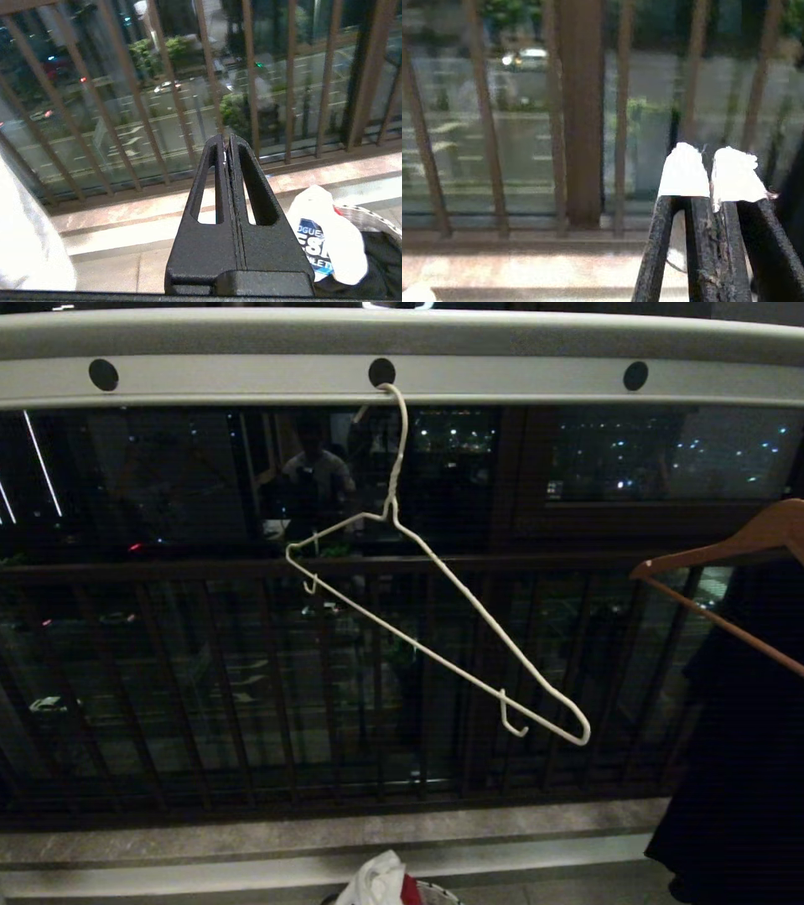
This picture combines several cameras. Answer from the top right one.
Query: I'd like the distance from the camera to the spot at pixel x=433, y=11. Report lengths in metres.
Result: The spot at pixel x=433, y=11 is at a depth of 0.932 m.
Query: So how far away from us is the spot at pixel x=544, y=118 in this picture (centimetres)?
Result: The spot at pixel x=544, y=118 appears at a camera distance of 105.0 cm.
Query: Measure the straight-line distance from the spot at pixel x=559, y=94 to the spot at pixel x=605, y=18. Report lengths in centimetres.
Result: As the crow flies, the spot at pixel x=559, y=94 to the spot at pixel x=605, y=18 is 17.7 cm.
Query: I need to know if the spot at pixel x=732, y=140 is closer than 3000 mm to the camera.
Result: Yep.
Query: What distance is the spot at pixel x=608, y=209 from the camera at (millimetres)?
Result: Measured from the camera, the spot at pixel x=608, y=209 is 1154 mm away.
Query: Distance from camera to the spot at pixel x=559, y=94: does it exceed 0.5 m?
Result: Yep.
